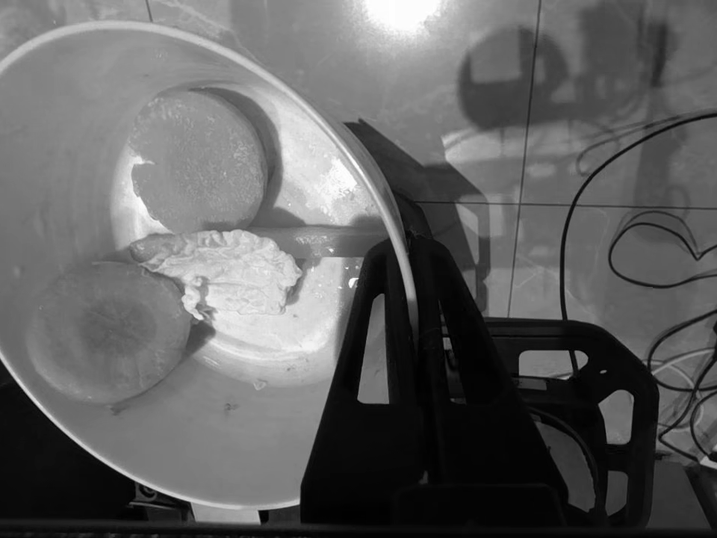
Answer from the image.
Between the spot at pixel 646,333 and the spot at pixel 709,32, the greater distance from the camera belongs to the spot at pixel 646,333.
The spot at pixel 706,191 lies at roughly 745 mm from the camera.
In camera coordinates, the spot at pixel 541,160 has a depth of 773 mm.
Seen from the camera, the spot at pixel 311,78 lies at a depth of 787 mm.
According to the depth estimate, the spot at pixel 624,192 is 772 mm from the camera.
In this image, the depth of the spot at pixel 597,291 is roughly 866 mm.
